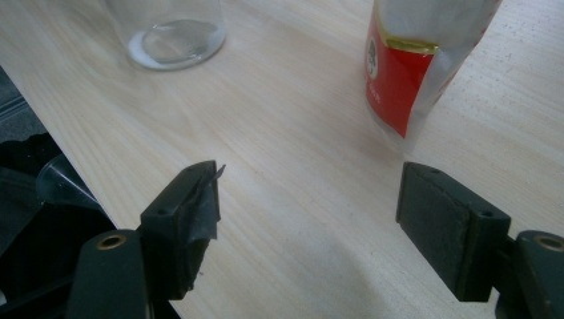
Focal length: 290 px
The distance from the camera to the pouch near (413,60) comes out to 12.2 cm.
The image puts the surface at (419,25) at a depth of 11.3 cm.
Of the surface at (362,237) and the surface at (347,164), the more distant from the viewpoint is the surface at (347,164).
The distance of the surface at (401,100) from the pouch near (413,60) is about 2.3 cm.
Given the surface at (241,20) and the surface at (401,100), the farther one from the lens is the surface at (241,20).
Looking through the camera, the surface at (194,130) is about 18.2 cm away.
Looking through the camera, the surface at (178,28) is about 23.7 cm away.
